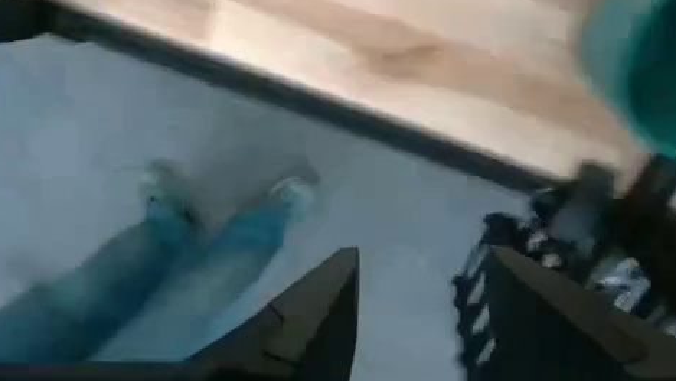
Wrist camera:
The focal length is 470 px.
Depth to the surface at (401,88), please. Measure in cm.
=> 29.7 centimeters
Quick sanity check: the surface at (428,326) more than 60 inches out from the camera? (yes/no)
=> no
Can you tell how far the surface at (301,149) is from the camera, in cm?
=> 98.2 centimeters
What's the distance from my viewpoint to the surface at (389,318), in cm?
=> 114.9 centimeters
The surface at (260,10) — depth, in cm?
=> 28.9 centimeters
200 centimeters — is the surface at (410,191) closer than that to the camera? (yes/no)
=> yes
